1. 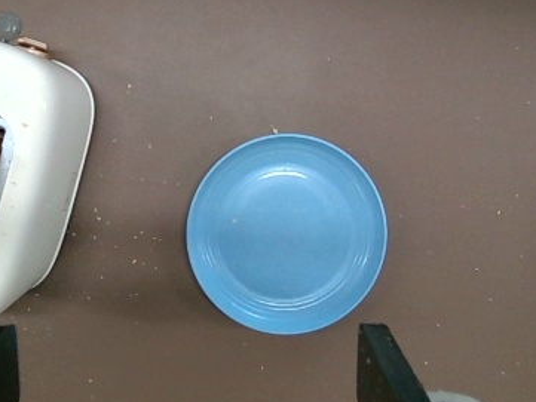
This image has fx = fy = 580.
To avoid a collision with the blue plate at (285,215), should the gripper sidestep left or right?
left

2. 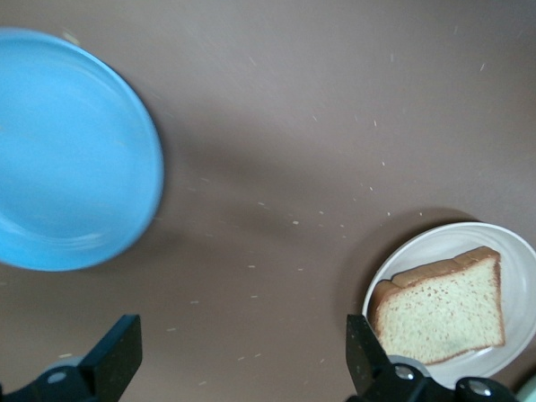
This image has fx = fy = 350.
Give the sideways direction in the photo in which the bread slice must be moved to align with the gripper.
left

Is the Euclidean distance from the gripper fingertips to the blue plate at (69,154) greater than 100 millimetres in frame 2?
yes

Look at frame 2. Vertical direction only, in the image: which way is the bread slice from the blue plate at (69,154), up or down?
down

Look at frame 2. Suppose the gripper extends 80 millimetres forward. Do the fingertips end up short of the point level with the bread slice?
yes

